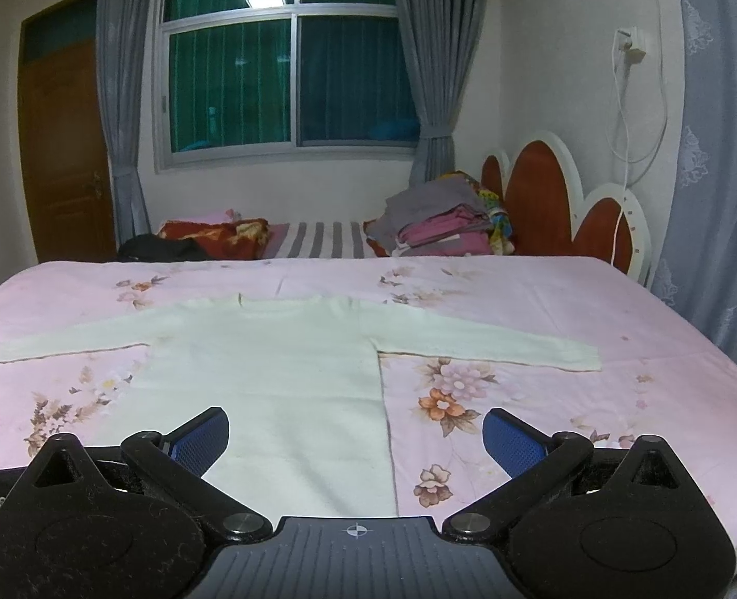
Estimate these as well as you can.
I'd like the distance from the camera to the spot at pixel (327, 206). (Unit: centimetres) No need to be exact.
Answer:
Approx. 224 cm
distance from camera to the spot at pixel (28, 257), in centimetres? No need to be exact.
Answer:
Approx. 208 cm
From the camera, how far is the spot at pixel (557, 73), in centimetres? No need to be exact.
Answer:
Approx. 136 cm
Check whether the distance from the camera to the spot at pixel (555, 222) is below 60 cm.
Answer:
No
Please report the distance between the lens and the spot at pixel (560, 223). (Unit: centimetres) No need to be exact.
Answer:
Approx. 137 cm
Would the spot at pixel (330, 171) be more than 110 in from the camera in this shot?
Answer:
No
